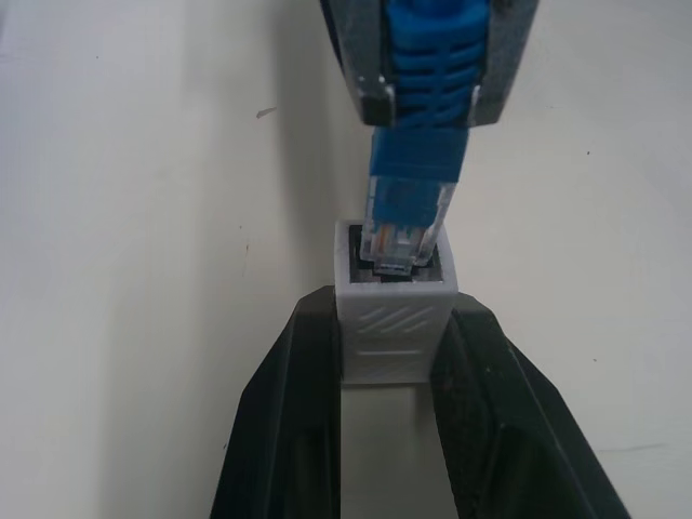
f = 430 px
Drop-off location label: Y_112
Prompt: Which one's further back, the spot at pixel (307, 128) or the spot at pixel (83, 297)?
Response: The spot at pixel (307, 128)

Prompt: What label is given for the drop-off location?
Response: The drop-off location is labelled Y_112.

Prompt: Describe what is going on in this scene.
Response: Black gripper fingers hold a small white block with an opening at its top, above a pale, lightly marked surface. A blue cable plug with a clear tip, held by grey jaws from above, is at the opening.

Prompt: The spot at pixel (363, 436) — depth?
Response: 9.2cm

Prompt: how far the spot at pixel (363, 436) from the white coupler seen at (396, 314)
Response: 3.3cm

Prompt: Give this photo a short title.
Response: Plugging in a network cable

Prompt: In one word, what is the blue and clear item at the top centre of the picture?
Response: Connector

Prompt: Along the viewing direction, how far away is the white coupler seen at (396, 314)?
Response: 7.6cm

